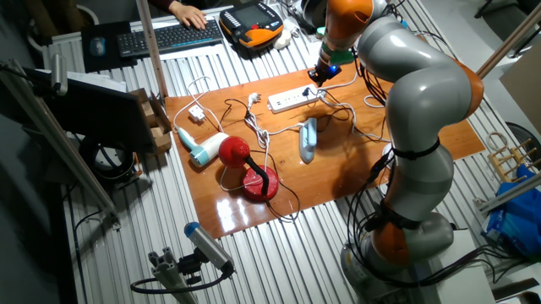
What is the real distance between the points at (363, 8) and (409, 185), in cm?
48.7
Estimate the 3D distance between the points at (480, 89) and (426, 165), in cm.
19.5
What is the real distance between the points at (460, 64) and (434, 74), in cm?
9.3
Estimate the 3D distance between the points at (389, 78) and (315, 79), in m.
0.447
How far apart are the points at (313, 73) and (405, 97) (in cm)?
57.9
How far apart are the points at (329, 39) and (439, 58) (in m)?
0.381
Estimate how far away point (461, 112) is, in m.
0.807
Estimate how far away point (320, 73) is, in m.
1.341
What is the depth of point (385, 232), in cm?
95.3
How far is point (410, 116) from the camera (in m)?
0.794
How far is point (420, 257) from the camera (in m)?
0.952
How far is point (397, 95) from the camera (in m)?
0.808
